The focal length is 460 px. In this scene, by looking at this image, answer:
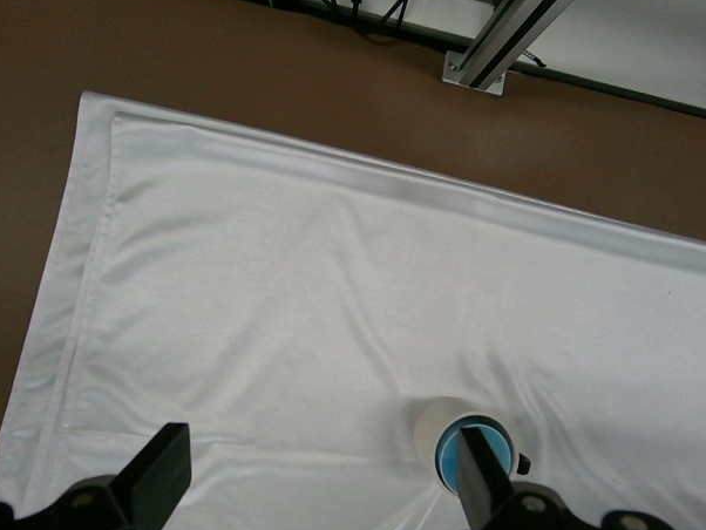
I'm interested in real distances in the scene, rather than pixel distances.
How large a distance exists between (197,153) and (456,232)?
1.053ft

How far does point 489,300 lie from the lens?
1.840ft

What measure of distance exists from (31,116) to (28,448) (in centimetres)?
36.6

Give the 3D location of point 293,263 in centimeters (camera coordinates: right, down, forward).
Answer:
(-6.9, -0.2, 53.3)

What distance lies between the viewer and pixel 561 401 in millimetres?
564

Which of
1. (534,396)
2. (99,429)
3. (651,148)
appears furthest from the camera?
(651,148)

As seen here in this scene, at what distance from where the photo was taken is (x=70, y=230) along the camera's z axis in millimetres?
503

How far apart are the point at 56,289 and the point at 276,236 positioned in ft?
0.811

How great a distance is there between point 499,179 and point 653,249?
23.0 cm

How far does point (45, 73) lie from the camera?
514 mm

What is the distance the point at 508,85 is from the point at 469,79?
0.063 m

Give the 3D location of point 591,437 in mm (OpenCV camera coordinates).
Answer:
(302, 219, 566)

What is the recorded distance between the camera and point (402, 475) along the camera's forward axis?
1.749 ft

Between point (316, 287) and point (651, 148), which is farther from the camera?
point (651, 148)

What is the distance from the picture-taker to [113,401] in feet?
1.626

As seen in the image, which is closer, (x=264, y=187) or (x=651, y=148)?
(x=264, y=187)

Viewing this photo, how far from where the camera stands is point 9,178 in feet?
1.644

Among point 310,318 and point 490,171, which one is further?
point 490,171

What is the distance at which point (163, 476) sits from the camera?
0.128m

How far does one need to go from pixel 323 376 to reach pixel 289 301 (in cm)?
9.6

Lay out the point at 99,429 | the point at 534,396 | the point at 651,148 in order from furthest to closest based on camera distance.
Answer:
the point at 651,148, the point at 534,396, the point at 99,429

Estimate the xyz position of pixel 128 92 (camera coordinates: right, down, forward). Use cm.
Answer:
(-25.9, -19.9, 52.4)

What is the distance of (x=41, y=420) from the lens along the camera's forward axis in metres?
0.486
